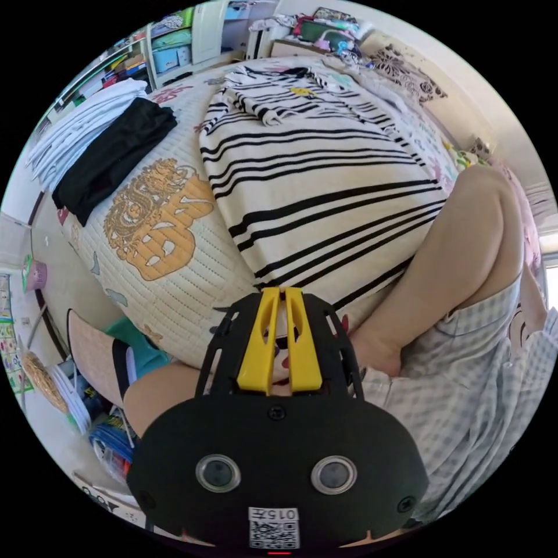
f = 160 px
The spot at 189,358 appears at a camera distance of 18.5 centimeters.
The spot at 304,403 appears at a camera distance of 4.8 centimeters.
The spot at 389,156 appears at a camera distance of 23.8 centimeters.
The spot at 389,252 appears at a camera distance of 22.5 centimeters.
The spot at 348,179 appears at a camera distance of 21.3 centimeters.
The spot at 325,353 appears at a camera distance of 7.2 centimeters.
